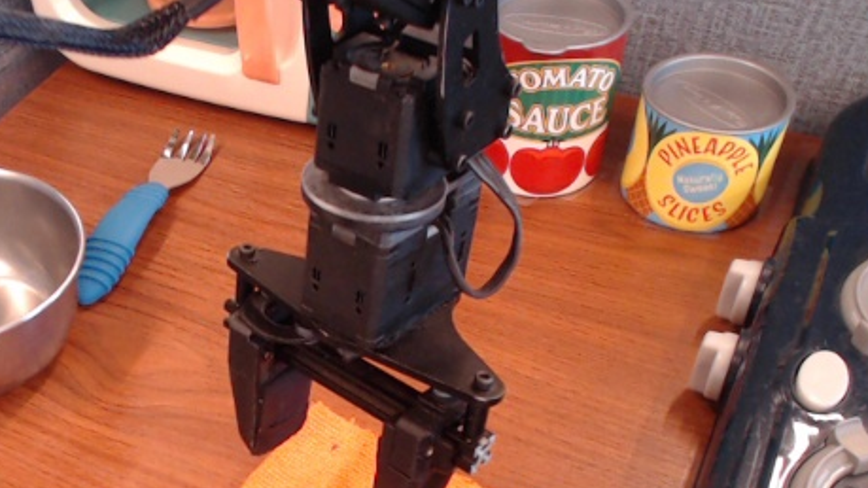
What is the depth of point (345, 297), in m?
0.319
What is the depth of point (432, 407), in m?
0.320
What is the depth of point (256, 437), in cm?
37.7
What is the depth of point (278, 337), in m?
0.359
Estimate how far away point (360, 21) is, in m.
0.306
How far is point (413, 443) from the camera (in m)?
0.317
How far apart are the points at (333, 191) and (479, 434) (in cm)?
7.7
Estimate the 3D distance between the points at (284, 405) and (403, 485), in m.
0.066
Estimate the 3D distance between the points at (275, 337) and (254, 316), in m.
0.009
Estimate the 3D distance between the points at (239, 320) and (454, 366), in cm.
7.5
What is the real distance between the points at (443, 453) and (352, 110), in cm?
9.6
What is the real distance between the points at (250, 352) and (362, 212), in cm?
7.9
